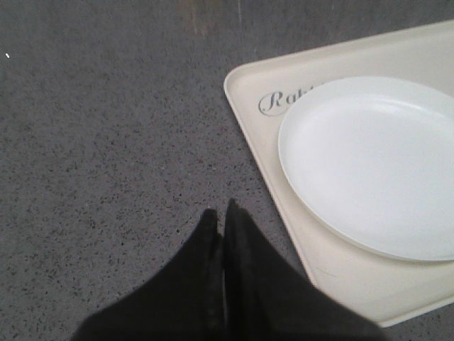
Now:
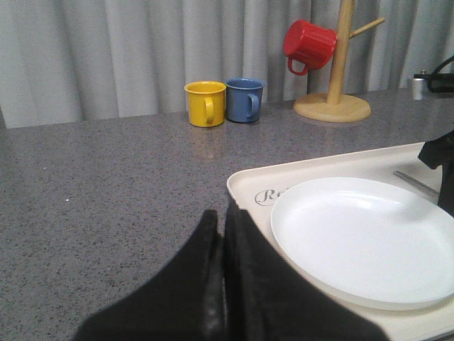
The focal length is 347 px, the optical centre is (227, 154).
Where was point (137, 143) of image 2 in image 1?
[109, 18]
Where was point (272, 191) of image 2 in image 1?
[280, 94]
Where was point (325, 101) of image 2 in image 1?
out of view
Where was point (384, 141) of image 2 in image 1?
[423, 13]
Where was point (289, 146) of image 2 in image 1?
[303, 22]
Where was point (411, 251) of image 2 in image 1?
[443, 180]
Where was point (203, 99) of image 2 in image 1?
out of view
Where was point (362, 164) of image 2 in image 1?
[394, 50]
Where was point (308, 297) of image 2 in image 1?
on the gripper
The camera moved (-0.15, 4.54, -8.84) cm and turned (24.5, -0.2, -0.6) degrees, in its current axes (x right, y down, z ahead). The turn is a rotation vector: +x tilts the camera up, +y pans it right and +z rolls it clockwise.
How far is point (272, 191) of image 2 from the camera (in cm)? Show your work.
In image 1: (280, 94)
Lens distortion: small
Corrected for the turn = (280, 94) rotated by (-24.5, 0.2, 0.6) degrees = (282, 246)
Shift in y = 246 - 191 = 55 px
Pixels from centre = 246 - 154 = 92 px
Depth = (focal length * move down - pixels from centre * move ahead) / shift = (347 * 4.54 - 92 * (-8.84)) / 55 = (1575.38 - (-813.28)) / 55 = 2388.66 / 55 = 43.4 cm
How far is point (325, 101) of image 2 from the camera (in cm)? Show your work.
In image 1: out of view, so can't triangulate
Estimated depth ≈ 73.0 cm
